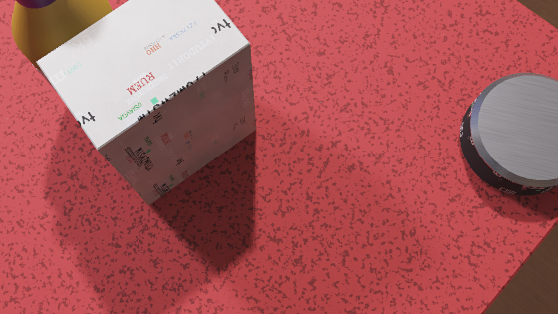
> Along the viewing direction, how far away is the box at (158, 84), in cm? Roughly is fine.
34 centimetres.
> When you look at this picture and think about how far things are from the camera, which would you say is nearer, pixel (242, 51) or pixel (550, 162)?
Pixel (242, 51).
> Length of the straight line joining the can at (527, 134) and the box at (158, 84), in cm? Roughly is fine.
26 centimetres.
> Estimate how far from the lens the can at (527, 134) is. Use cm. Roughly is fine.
45 centimetres.
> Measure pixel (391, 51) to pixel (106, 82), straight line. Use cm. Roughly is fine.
25 centimetres.
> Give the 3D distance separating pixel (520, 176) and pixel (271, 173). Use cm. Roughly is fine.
17 centimetres.
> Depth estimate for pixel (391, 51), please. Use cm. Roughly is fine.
50 centimetres.
